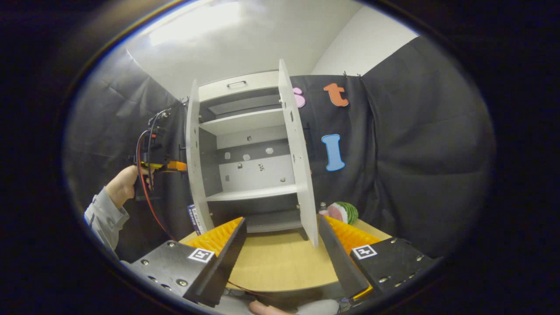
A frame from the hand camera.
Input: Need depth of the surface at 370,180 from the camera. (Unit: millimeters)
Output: Somewhere near 1023 mm.
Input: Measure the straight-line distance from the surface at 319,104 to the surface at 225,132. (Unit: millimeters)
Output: About 768 mm apart.
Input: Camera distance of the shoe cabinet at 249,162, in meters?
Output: I'd estimate 0.947 m.
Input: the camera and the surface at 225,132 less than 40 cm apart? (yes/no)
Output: No
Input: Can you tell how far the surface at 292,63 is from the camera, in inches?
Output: About 77.9 in.
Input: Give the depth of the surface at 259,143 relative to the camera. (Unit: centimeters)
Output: It's roughly 94.7 cm from the lens.
